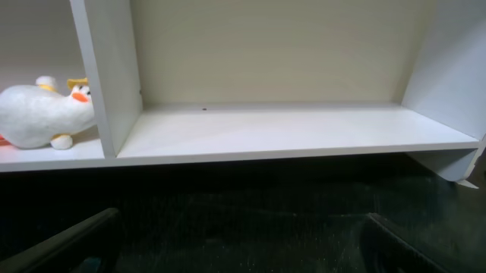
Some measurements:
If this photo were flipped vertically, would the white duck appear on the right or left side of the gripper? Left
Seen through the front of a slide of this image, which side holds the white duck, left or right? Left
